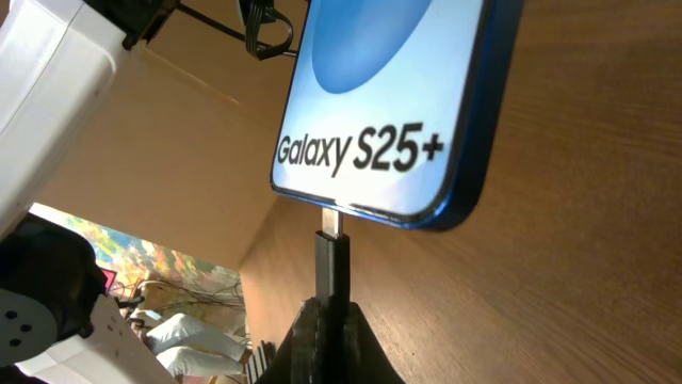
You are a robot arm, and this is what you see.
what depth is pixel [143, 257] at
Measure in centimetres. Leave out the unit. 246.8
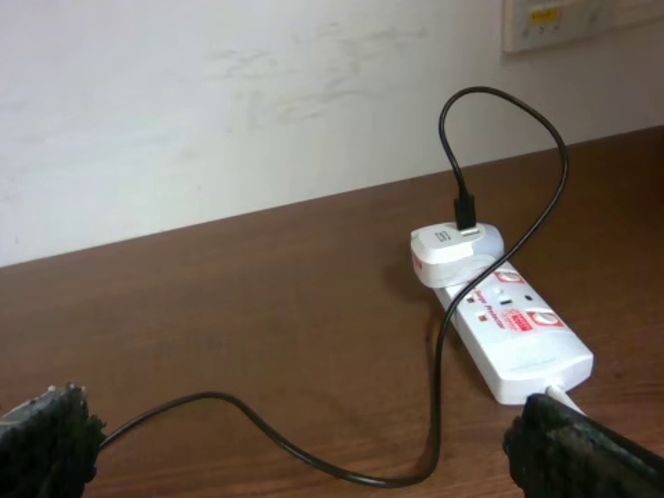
what depth is pixel [20, 298] at
Measure in centimetres. Leave out the unit. 51.7
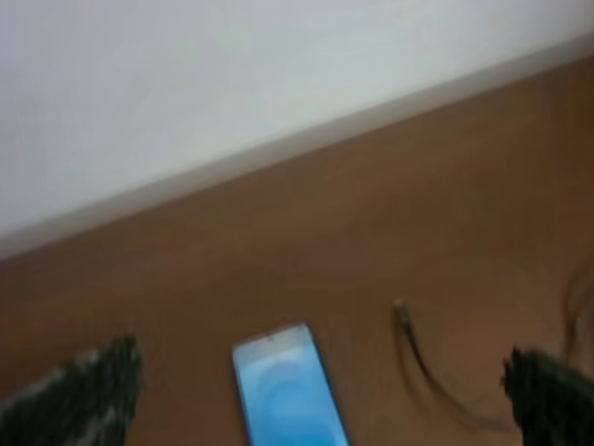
what depth is pixel [207, 186] at
Measure in centimetres. Leave out the unit. 52.4
